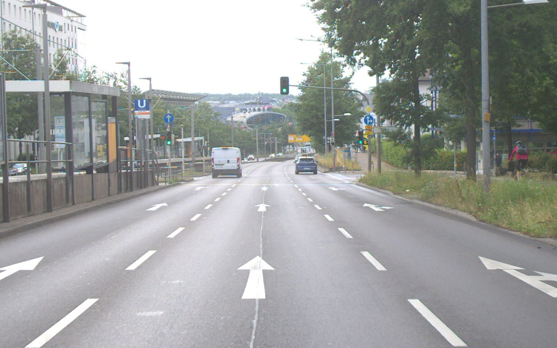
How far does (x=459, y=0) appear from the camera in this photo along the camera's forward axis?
3100 cm

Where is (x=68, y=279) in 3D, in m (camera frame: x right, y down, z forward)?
(-2.53, 1.26, 13.83)

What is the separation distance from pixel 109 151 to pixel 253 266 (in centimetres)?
2451

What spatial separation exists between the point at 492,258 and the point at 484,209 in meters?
10.7

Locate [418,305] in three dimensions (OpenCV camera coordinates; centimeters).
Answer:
(142, 132, 1159)

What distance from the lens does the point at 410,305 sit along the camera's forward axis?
457 inches

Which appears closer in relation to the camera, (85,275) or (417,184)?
(85,275)

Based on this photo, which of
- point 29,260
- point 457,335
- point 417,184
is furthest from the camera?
point 417,184

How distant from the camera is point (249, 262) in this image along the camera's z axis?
16.0 m

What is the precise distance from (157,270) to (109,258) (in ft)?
6.14

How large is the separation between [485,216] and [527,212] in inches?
106

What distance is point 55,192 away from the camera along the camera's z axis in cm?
2783

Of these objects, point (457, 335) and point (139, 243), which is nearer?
point (457, 335)

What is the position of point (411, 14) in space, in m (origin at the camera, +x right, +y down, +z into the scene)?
(4.51, -5.39, 38.75)

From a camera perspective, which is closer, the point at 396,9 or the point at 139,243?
the point at 139,243

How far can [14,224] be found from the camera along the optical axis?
892 inches

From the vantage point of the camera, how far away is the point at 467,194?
31463mm

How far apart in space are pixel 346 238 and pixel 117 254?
5142 millimetres

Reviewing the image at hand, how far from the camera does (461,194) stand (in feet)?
110

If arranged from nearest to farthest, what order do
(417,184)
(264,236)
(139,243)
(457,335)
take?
(457,335) < (139,243) < (264,236) < (417,184)

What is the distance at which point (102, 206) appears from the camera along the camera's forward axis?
31259 millimetres

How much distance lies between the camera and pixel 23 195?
24.4 metres

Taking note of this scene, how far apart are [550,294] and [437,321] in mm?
2555
